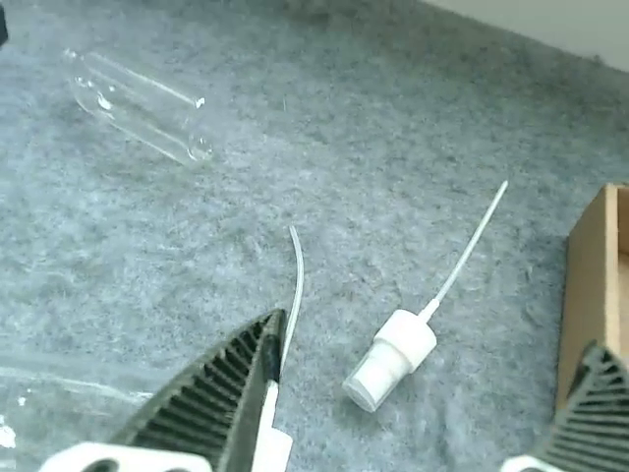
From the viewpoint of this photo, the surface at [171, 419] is eight centimetres away.
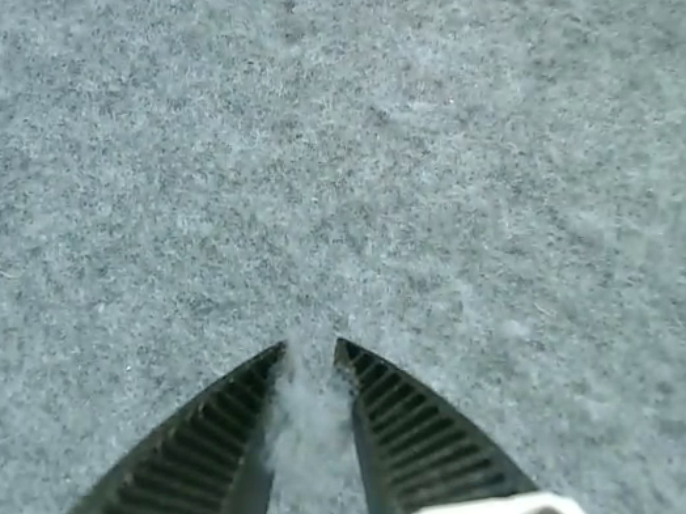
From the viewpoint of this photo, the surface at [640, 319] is fifteen centimetres away.
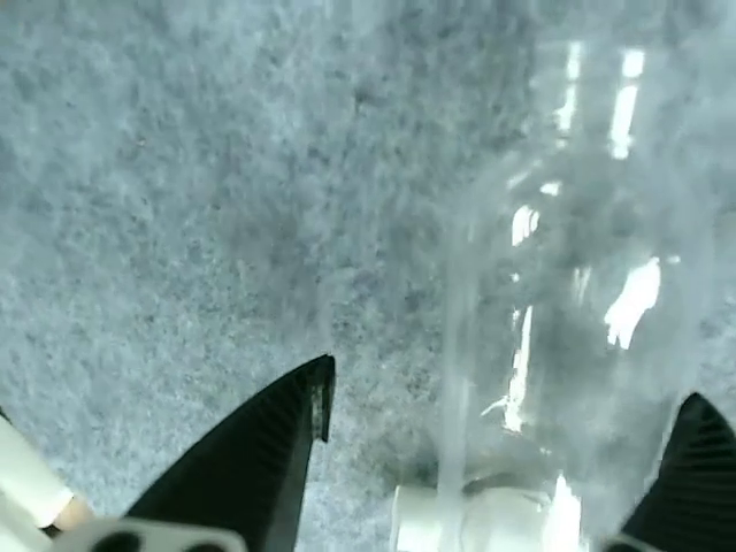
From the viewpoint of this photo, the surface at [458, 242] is eleven centimetres away.
